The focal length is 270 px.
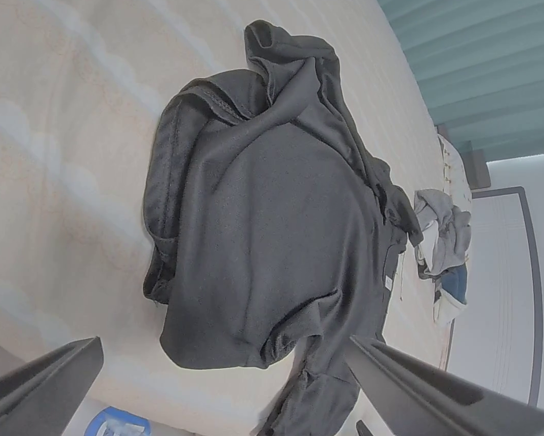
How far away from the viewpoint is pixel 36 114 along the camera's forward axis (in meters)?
0.102

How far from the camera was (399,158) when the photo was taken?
59.6cm

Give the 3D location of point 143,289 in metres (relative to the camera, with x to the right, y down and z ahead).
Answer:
(-0.075, 0.043, 0.143)

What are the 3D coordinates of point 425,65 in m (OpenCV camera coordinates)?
(0.925, -0.862, 1.345)

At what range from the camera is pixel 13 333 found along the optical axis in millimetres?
93

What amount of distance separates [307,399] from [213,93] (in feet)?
0.981

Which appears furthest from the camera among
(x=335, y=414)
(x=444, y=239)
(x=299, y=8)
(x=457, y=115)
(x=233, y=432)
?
(x=457, y=115)

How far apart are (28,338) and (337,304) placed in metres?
0.289

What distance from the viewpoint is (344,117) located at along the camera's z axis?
1.122ft

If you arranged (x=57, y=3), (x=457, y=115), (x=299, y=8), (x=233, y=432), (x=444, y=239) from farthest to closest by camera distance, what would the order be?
(x=457, y=115)
(x=444, y=239)
(x=299, y=8)
(x=233, y=432)
(x=57, y=3)

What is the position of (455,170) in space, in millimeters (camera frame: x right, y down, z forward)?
(927, -231, 1221)

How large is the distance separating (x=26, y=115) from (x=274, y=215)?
19.3 cm

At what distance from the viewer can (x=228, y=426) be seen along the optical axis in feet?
0.623

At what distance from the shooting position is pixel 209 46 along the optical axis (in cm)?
20.0

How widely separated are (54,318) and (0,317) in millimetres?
31

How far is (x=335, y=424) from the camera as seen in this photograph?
29.0 cm

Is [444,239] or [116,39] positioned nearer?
[116,39]

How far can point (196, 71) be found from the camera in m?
0.188

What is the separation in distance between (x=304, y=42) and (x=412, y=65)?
1528 millimetres

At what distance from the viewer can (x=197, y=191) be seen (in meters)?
0.162

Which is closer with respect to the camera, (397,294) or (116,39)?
(116,39)

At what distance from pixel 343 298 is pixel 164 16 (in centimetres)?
34.5

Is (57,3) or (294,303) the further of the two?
(294,303)
